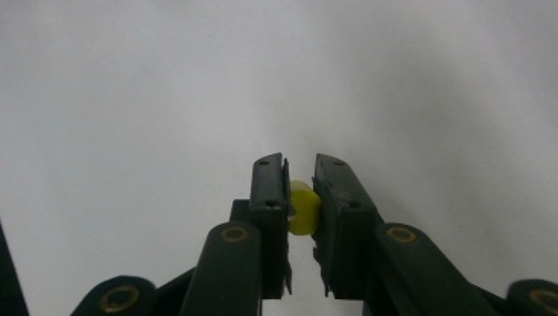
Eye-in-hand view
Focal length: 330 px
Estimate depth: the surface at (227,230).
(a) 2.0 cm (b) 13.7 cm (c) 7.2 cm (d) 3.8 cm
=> c
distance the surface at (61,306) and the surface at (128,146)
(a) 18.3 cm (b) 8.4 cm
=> b
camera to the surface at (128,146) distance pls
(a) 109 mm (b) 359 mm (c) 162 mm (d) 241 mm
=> c
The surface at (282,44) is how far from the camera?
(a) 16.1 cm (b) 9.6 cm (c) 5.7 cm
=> a
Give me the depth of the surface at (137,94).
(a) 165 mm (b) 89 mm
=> a
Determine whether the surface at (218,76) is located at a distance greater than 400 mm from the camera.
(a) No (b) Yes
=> a
